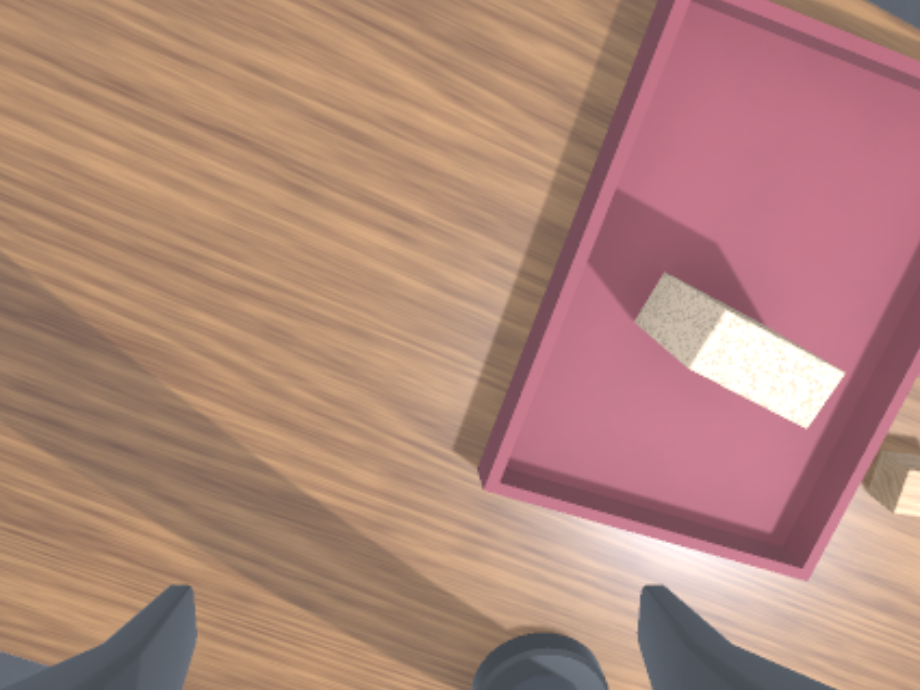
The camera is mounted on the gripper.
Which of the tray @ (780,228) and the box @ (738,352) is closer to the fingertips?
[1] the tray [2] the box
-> [2] the box
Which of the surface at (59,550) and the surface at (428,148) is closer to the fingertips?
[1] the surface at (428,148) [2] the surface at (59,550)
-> [1] the surface at (428,148)
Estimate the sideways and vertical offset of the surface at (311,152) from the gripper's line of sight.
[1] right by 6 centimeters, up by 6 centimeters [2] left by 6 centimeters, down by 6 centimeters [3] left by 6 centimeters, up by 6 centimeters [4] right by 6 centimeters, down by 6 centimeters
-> [3] left by 6 centimeters, up by 6 centimeters
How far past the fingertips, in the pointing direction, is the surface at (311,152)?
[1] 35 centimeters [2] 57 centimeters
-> [1] 35 centimeters
